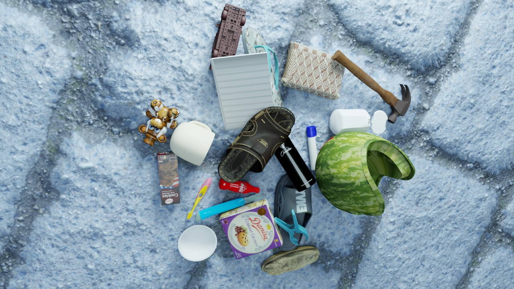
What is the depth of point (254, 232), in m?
1.061
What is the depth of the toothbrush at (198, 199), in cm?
105.4
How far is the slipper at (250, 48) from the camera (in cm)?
99.3
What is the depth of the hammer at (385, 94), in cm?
109.6
